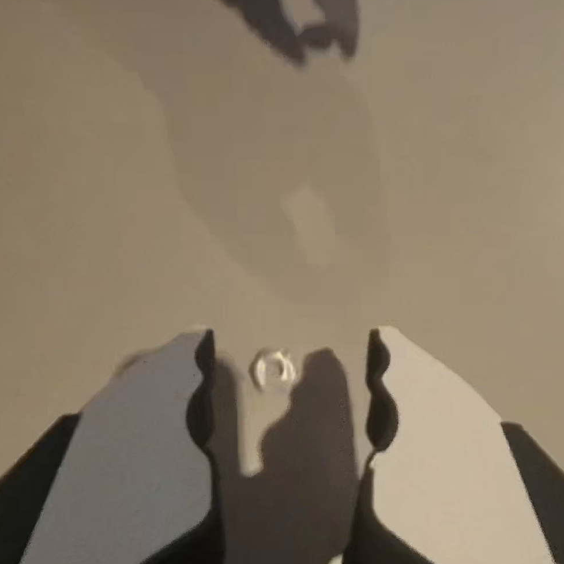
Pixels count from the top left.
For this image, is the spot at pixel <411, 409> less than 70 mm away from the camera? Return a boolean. false
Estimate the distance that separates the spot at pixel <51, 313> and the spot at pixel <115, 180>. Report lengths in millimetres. 69 mm
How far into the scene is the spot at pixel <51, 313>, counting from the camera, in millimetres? 195 mm
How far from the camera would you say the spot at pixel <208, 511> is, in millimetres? 67 mm
